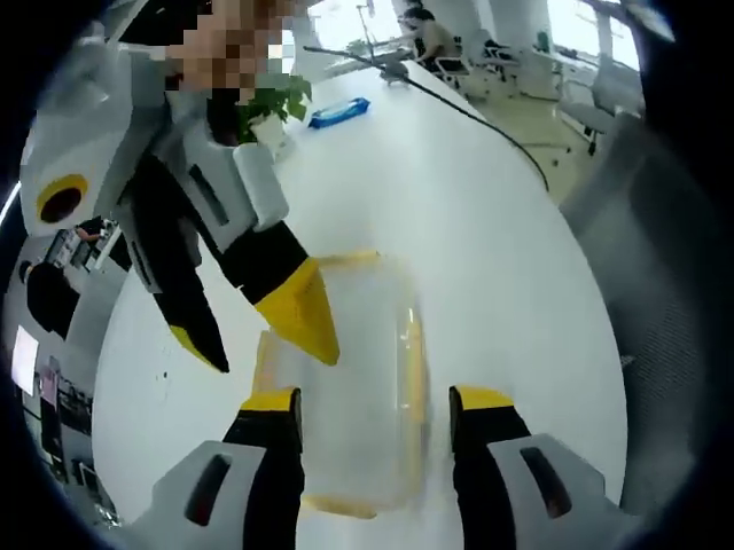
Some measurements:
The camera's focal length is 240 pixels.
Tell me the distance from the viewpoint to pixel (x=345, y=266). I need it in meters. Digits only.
0.279
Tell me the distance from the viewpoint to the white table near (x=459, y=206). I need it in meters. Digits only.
0.287
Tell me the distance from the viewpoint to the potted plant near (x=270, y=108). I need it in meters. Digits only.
0.456
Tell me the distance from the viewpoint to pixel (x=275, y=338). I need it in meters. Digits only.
0.247
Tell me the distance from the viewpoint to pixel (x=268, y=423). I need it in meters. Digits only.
0.071
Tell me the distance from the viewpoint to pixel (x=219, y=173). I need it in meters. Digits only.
0.062
